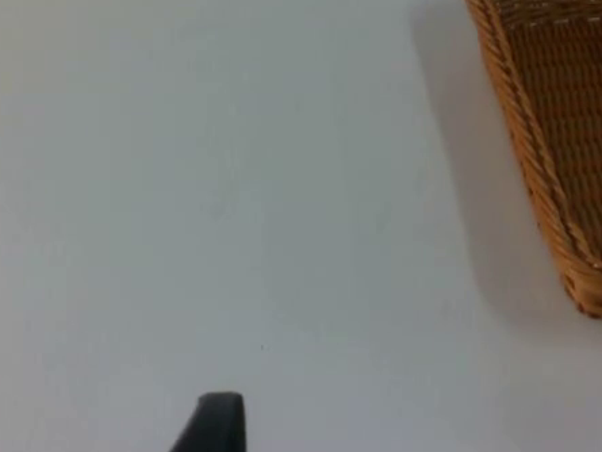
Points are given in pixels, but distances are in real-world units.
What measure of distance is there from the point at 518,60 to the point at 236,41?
0.210 metres

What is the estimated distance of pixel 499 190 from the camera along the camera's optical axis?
535 mm

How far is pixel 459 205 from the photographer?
0.528 meters

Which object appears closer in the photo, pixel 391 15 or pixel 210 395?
pixel 210 395

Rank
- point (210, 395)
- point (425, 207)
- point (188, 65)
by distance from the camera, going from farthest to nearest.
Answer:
point (188, 65) → point (425, 207) → point (210, 395)

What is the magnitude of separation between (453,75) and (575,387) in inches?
10.04

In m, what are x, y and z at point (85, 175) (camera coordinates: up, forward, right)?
(0.034, 0.548, -0.143)

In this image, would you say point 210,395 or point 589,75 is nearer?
point 210,395

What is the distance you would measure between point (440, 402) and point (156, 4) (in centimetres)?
40.2

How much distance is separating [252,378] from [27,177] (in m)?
0.216

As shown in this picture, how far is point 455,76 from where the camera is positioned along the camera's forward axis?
607 millimetres

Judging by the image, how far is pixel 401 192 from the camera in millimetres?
536

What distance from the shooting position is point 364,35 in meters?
0.640

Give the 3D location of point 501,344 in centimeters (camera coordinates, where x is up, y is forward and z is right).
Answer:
(-6.5, 46.4, 11.0)

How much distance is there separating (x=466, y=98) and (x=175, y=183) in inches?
8.45

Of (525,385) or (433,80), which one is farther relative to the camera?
(433,80)

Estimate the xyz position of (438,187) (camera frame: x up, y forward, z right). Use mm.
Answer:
(25, 538, 89)

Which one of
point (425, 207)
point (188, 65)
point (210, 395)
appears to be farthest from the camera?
point (188, 65)

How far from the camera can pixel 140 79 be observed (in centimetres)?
61.0

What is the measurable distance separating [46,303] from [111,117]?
0.527 feet

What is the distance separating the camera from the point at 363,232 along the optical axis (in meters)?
0.515

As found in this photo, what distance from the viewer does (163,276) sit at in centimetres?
49.4

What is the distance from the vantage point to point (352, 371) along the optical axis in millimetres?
453
